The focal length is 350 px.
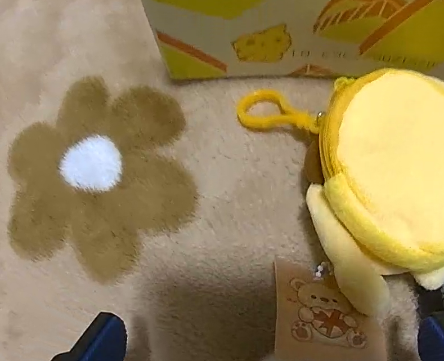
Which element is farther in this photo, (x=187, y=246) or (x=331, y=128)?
(x=187, y=246)

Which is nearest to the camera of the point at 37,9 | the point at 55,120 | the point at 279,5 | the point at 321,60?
the point at 279,5

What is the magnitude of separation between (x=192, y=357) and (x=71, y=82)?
0.167 metres

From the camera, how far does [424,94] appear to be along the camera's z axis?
0.400 feet

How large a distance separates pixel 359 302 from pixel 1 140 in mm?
213

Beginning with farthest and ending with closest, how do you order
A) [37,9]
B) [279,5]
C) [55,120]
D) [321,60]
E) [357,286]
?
[37,9], [55,120], [321,60], [279,5], [357,286]

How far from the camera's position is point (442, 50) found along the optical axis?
5.47 inches

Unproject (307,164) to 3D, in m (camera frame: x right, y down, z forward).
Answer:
(0.038, -0.007, 0.152)

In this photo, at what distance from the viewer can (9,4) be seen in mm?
249

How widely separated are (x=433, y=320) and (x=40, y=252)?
0.565 feet

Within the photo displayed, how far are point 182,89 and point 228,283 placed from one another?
0.103 m

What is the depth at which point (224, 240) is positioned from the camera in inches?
5.83

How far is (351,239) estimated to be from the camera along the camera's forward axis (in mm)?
112

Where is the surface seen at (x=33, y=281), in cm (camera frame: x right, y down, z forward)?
(-9.7, 4.7, 15.1)

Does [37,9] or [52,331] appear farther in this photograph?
[37,9]

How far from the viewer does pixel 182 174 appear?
0.162 metres

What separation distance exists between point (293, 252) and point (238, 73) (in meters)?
0.094

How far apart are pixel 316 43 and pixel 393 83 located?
0.142 ft

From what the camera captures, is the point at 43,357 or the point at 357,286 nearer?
the point at 357,286

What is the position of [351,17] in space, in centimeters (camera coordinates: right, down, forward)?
(5.3, -7.2, 13.1)

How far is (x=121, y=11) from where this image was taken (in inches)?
8.42

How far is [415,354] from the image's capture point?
118mm

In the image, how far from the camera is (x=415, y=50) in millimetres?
143
